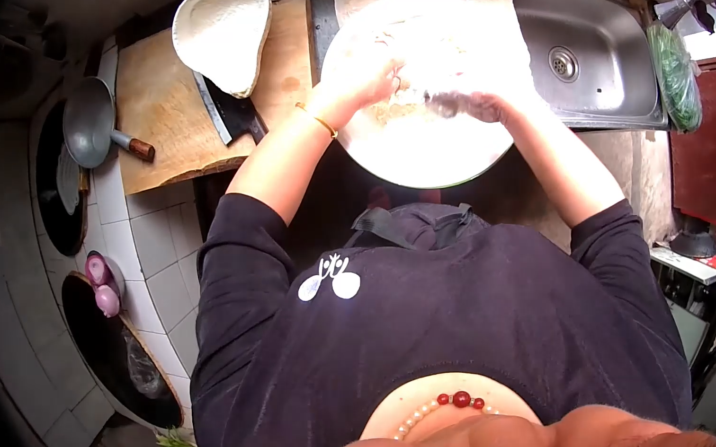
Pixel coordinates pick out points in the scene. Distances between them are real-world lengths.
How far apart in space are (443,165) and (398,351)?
0.27 m

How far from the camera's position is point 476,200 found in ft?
4.19

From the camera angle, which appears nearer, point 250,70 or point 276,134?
point 276,134

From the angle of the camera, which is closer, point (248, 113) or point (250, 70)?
point (250, 70)

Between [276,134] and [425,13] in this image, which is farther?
[425,13]

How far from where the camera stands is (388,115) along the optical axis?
0.45 meters

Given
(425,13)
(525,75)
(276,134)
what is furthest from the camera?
(525,75)

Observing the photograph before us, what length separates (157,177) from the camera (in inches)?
18.69

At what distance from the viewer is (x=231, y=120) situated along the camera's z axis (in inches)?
16.85

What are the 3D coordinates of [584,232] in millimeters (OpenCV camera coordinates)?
(254, 15, 259)

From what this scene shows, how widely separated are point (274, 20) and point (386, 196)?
0.93 meters

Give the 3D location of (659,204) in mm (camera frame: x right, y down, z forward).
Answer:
(2043, -88, 1177)

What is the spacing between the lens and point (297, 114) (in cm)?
29.5

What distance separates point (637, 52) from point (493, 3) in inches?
21.45

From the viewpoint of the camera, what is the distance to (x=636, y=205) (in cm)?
123.6

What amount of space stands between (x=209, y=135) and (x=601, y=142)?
1.81 meters

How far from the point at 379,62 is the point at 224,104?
27.5cm

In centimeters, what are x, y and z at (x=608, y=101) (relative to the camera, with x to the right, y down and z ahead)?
(69.8, -34.3, 54.2)

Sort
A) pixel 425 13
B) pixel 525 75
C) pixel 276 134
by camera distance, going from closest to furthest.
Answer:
pixel 276 134 → pixel 425 13 → pixel 525 75

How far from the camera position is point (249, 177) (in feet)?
0.90

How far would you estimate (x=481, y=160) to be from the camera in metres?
0.38

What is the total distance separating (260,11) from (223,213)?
329 mm

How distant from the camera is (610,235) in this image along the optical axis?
224 mm
